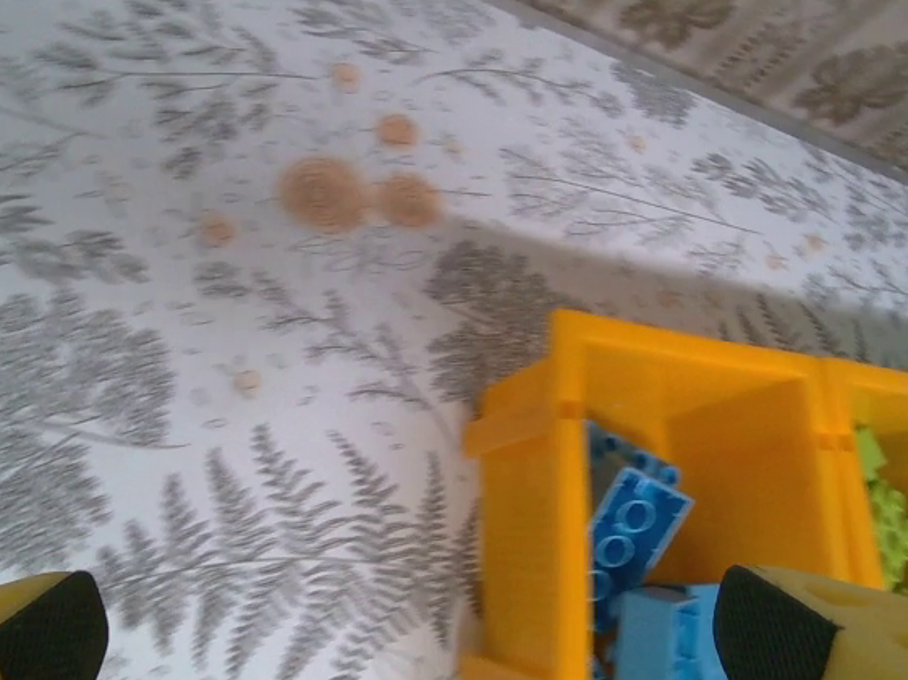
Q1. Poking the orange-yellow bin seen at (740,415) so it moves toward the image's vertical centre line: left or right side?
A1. right

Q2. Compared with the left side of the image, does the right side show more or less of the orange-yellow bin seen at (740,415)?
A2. more

